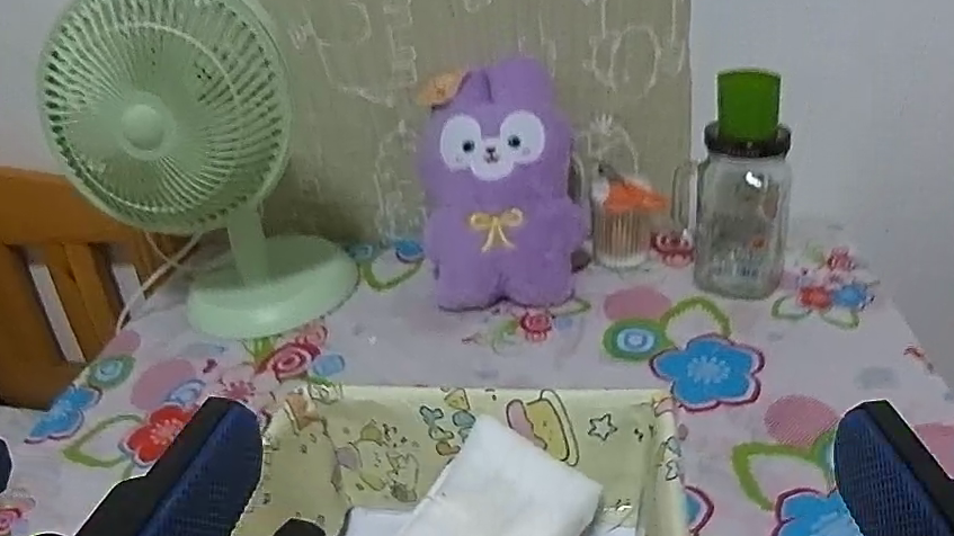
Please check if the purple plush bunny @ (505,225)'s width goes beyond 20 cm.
no

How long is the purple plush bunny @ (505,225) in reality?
~21.3 cm

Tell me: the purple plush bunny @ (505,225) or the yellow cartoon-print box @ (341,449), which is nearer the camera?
the yellow cartoon-print box

